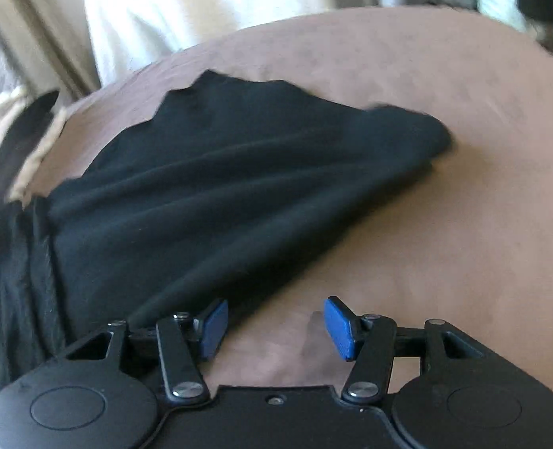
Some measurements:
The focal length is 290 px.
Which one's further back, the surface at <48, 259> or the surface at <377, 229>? surface at <48, 259>
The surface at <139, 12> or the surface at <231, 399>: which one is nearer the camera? surface at <231, 399>
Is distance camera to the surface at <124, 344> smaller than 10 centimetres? yep
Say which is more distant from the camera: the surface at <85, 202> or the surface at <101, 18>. surface at <101, 18>
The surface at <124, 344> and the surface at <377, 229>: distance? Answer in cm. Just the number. 17.7
